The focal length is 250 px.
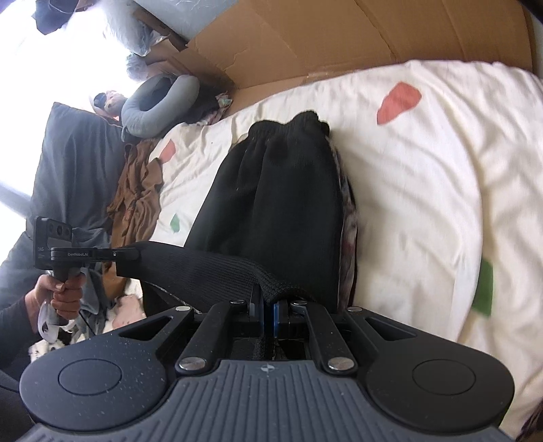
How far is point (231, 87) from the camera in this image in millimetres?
705

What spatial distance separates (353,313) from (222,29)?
611 mm

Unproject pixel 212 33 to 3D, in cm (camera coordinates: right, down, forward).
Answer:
(-13.5, -47.2, 46.3)

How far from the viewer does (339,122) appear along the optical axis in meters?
0.320

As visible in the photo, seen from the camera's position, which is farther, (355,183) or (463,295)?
(355,183)

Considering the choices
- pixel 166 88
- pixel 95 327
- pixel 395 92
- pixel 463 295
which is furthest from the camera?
pixel 166 88

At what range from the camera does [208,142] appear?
570 mm

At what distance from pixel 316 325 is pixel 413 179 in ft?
0.664

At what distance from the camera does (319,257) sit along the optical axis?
224mm

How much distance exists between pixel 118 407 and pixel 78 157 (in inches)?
35.75

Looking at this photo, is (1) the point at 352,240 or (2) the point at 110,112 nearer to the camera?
(1) the point at 352,240

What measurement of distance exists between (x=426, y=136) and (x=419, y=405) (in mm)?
263

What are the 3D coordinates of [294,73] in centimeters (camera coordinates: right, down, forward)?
(5.7, -35.3, 49.2)

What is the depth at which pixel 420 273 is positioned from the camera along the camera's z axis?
0.582ft

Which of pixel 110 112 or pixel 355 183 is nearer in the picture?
pixel 355 183

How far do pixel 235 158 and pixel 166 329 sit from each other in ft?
1.112

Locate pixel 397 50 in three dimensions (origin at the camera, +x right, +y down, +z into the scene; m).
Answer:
(0.196, -0.275, 0.276)

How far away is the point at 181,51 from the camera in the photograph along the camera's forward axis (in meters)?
0.575

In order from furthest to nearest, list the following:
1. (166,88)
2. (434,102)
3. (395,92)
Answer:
(166,88) → (395,92) → (434,102)

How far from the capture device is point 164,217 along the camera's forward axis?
0.574 m

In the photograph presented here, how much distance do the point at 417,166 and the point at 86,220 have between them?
91.8 centimetres

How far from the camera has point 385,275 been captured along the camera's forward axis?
20.1cm

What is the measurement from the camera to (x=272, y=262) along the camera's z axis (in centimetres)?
26.6
